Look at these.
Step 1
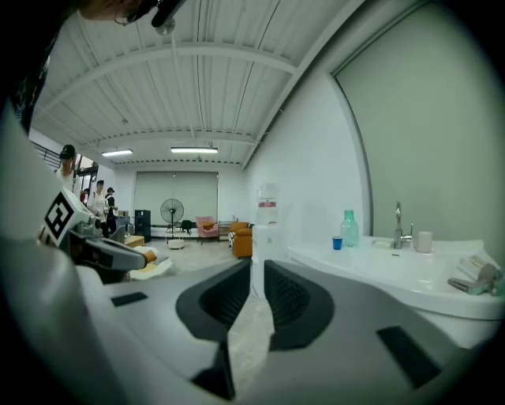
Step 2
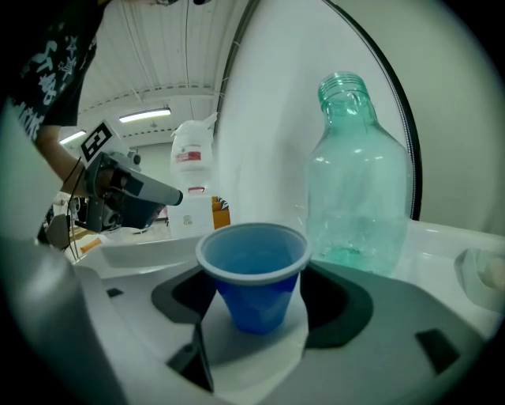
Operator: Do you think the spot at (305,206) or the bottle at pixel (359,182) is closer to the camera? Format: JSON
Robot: {"estimate": "bottle at pixel (359,182)"}
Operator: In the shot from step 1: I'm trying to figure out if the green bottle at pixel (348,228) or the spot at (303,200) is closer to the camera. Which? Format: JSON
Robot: {"estimate": "green bottle at pixel (348,228)"}
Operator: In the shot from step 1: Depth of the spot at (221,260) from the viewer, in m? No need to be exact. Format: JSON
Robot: {"estimate_m": 2.3}
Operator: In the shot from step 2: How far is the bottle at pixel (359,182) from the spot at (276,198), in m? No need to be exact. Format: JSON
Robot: {"estimate_m": 0.4}
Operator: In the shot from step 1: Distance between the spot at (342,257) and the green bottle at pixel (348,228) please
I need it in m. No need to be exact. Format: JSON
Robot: {"estimate_m": 0.3}
